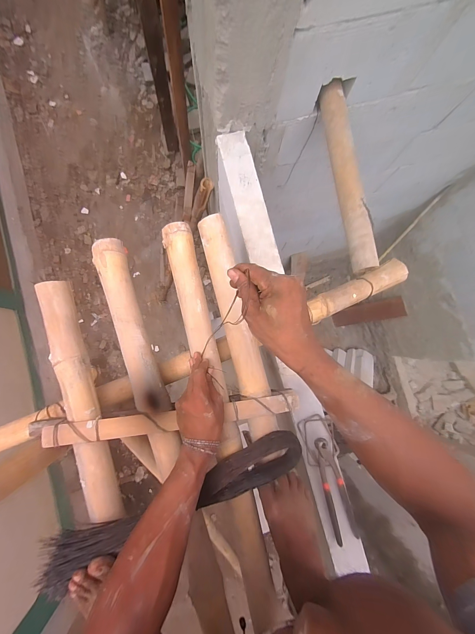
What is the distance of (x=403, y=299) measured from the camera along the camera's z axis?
2088mm

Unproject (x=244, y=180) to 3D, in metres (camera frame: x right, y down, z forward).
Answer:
(0.018, -0.338, 0.655)

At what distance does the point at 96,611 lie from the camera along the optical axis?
27.8 cm

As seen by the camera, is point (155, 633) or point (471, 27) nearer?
point (155, 633)

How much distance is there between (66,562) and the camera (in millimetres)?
400

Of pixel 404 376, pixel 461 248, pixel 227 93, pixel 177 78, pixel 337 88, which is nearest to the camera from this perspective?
pixel 227 93

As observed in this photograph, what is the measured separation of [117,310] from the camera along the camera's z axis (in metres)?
0.50

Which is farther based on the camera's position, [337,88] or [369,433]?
[337,88]

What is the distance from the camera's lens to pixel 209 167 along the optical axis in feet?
3.05

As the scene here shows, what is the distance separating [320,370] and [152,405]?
12.86 inches

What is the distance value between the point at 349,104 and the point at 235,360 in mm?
712

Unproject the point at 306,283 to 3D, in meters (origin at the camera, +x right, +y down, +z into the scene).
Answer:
(0.714, -0.341, 2.720)

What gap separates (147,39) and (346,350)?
9.301ft

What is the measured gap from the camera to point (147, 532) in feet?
1.11

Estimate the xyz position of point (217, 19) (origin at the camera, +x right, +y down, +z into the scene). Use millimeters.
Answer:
(-33, -487, 434)

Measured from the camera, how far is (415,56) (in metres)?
0.60

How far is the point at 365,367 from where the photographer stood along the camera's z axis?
8.534 ft

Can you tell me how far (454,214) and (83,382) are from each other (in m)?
1.94

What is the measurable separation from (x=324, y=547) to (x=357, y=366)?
226.9 centimetres

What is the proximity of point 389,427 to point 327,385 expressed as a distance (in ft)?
0.26

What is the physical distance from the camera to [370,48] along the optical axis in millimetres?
557

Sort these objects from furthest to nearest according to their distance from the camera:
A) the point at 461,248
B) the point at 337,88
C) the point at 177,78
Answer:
the point at 461,248, the point at 177,78, the point at 337,88
